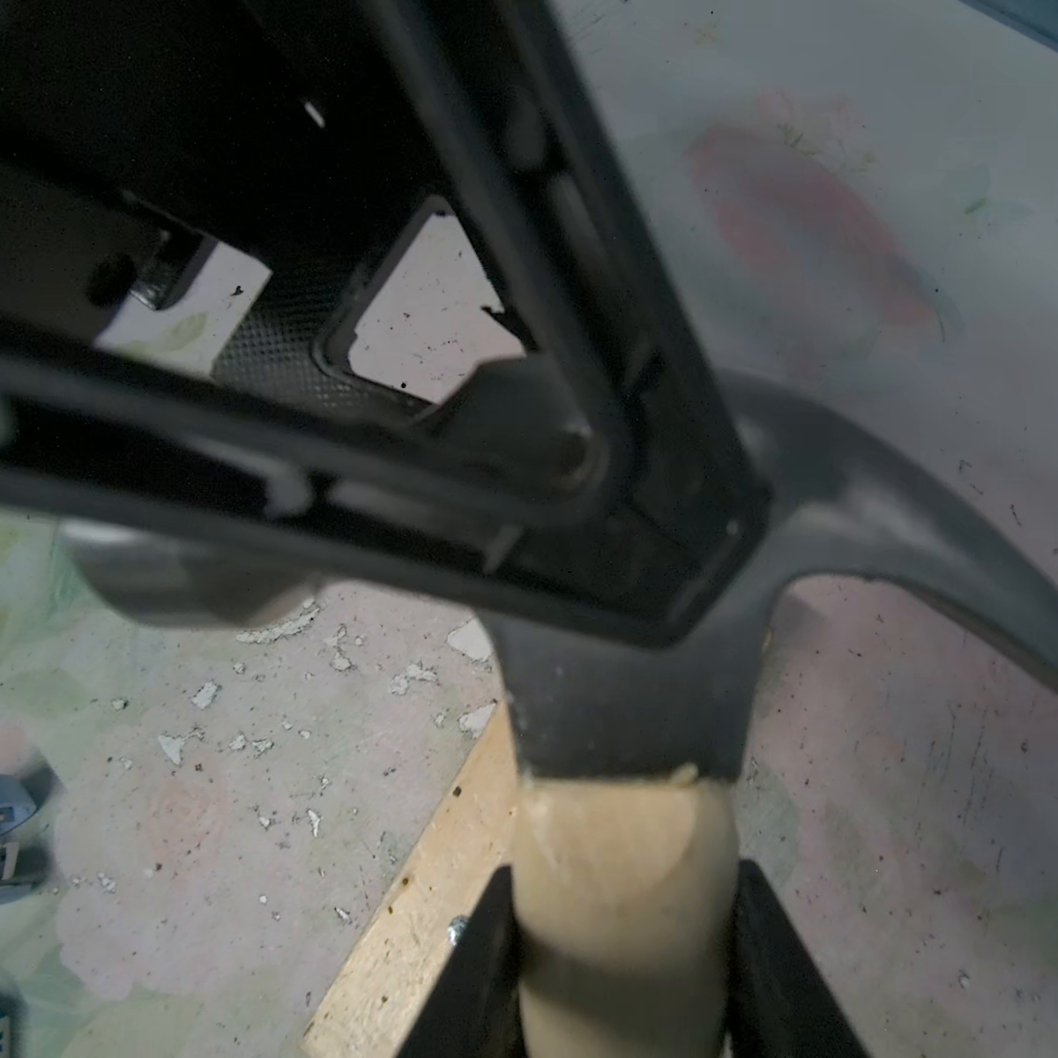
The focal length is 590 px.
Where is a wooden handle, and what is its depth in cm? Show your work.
Position in the image: (623, 853)
Opposite edges: (517, 916), (730, 916)
Apparent span = 730 - 517 = 213 px
True span ≈ 2.8 cm
Depth = focal length × true span / apparent span = 590 × 2.8 / 213 = 7.8 cm
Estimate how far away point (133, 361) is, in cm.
4.1
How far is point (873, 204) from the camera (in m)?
0.331
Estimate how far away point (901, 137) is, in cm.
34.2
